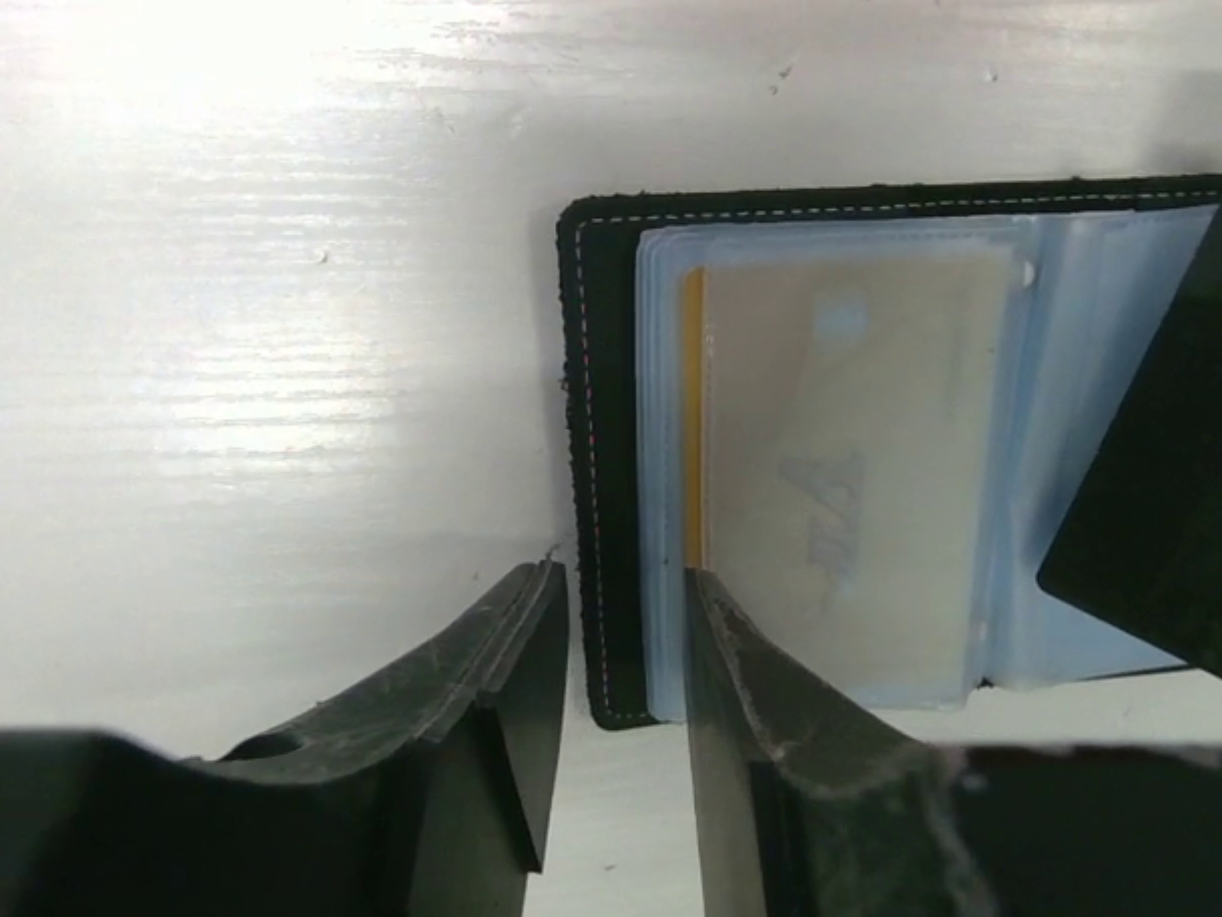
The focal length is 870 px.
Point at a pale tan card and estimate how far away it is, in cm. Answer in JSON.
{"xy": [851, 344], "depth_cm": 14.8}
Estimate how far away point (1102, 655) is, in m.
0.18
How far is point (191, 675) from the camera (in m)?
0.17
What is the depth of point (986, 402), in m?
0.15
